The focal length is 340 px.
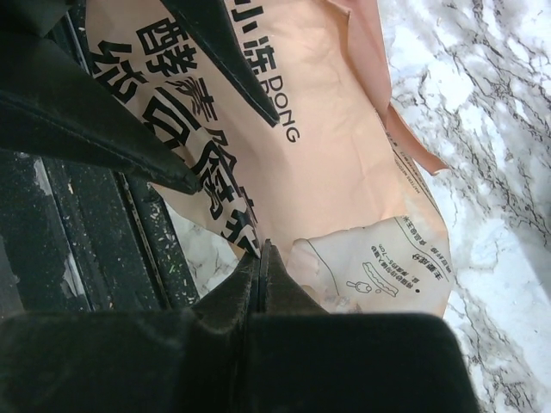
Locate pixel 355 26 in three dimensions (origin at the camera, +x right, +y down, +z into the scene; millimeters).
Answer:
(35, -81, 148)

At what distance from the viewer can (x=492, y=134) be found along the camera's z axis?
0.27m

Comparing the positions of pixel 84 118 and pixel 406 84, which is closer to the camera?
pixel 84 118

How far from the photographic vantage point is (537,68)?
0.26 meters

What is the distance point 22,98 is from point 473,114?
0.956 feet

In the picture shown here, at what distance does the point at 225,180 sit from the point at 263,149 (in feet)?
0.11

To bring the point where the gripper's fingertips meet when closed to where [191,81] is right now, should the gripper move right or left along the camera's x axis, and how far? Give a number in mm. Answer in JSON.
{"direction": "left", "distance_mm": 30}

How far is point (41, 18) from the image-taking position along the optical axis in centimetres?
11.6

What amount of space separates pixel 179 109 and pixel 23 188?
10.64 inches

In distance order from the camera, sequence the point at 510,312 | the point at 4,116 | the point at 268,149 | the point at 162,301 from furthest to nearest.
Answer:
the point at 162,301
the point at 510,312
the point at 268,149
the point at 4,116

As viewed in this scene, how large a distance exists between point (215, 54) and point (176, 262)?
242mm

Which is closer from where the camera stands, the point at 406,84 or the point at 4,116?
the point at 4,116

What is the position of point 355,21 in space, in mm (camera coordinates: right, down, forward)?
(34, -82, 147)

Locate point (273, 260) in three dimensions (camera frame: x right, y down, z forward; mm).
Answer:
(-2, 19, 125)

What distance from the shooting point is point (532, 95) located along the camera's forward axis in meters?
0.26

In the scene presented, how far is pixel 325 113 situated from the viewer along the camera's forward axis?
158 mm

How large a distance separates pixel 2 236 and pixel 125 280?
5.11 inches

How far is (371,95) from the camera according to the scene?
0.16 meters

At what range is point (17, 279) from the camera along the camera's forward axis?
309mm

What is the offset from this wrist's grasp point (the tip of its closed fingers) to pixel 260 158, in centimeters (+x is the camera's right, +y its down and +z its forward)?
(-0.2, -4.2, 0.2)

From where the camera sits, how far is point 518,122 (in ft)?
0.86

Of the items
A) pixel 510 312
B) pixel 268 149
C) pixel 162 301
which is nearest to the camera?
pixel 268 149

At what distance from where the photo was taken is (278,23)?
0.14 meters

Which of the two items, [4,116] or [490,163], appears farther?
[490,163]

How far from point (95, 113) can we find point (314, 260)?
10.6 cm

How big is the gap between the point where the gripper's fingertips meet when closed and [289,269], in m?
0.01

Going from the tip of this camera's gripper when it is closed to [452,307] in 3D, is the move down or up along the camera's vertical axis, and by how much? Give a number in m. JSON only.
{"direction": "down", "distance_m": 0.058}
